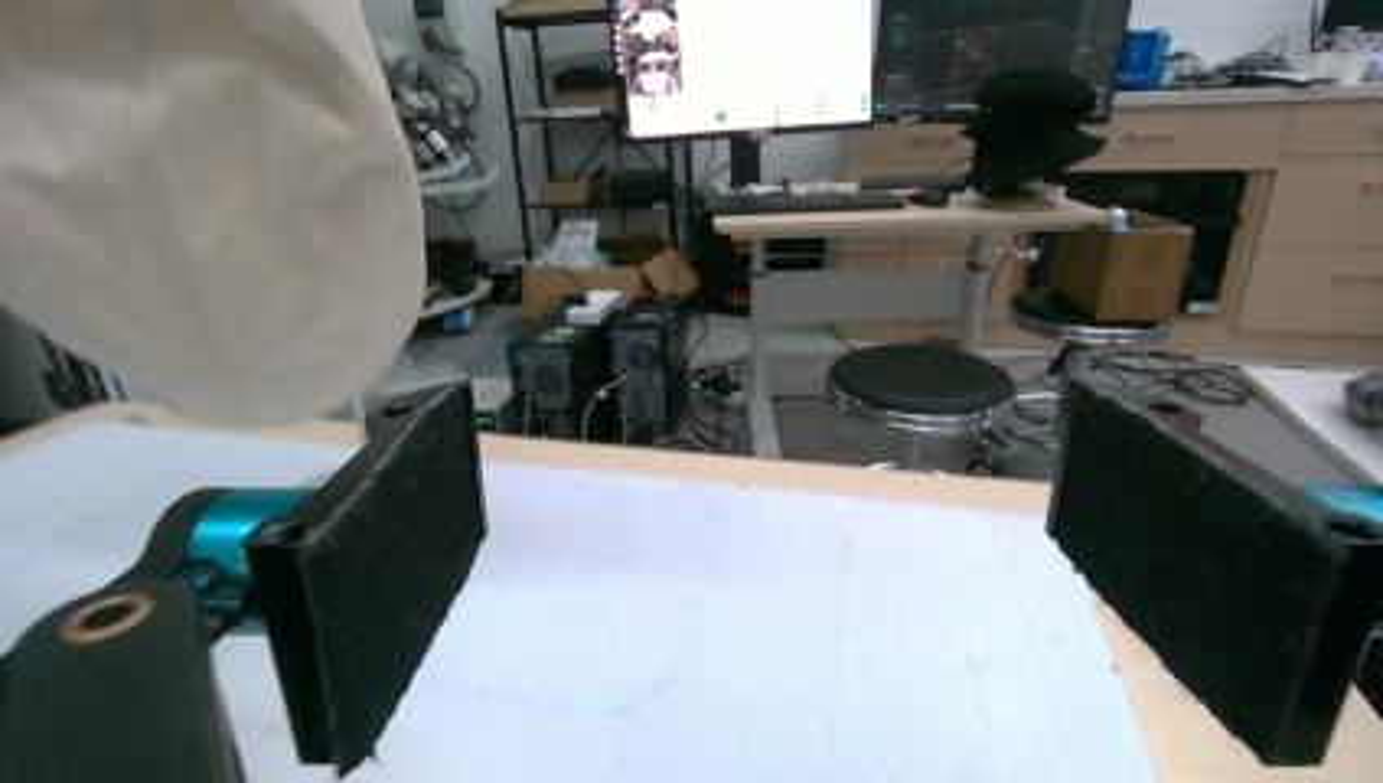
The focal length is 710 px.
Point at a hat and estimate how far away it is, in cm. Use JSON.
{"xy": [1035, 99], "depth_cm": 138.9}
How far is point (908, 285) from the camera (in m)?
1.96
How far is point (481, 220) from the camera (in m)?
3.53
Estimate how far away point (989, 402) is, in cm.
113.9
